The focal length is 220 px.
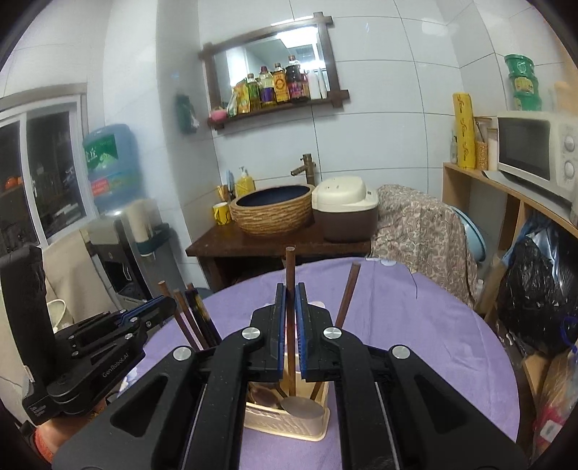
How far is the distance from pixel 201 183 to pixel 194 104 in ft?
1.484

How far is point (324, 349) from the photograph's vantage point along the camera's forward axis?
2.99 inches

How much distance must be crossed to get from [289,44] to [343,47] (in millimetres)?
284

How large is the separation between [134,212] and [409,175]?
1.312 m

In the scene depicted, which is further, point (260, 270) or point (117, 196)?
point (260, 270)

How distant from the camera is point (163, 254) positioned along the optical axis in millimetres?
980

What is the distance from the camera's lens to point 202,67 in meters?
0.986

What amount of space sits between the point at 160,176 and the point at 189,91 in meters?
0.497

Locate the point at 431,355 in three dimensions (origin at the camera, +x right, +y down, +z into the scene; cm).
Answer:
(25.2, 21.7, 29.1)

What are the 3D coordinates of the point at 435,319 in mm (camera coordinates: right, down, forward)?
(298, 177, 358)

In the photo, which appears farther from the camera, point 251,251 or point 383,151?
point 383,151

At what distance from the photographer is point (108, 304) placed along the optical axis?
0.874m

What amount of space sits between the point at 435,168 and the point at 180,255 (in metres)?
1.432

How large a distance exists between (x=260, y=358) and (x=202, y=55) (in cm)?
147.3

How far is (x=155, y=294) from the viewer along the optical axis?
0.906 metres

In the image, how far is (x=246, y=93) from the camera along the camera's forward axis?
3.104 feet

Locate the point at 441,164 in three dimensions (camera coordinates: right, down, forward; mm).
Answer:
(823, -370, 954)

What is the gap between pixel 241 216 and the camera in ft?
2.842

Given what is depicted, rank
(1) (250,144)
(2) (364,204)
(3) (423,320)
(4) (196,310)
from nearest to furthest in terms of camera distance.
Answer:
(4) (196,310) < (3) (423,320) < (2) (364,204) < (1) (250,144)

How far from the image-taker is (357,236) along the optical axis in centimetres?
74.1

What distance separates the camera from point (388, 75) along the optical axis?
834mm

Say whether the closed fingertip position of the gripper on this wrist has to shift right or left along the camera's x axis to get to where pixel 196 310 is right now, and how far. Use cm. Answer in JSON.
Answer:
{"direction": "left", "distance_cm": 10.5}

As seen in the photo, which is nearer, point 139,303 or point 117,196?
point 117,196

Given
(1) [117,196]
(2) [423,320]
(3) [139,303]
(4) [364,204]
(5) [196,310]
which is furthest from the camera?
(3) [139,303]

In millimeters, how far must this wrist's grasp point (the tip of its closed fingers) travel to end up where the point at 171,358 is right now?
81

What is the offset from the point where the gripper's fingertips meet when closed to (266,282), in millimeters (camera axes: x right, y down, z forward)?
(-63, 97, 457)

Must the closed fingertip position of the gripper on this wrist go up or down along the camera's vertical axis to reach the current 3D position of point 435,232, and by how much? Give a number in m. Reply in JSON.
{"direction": "up", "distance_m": 0.039}
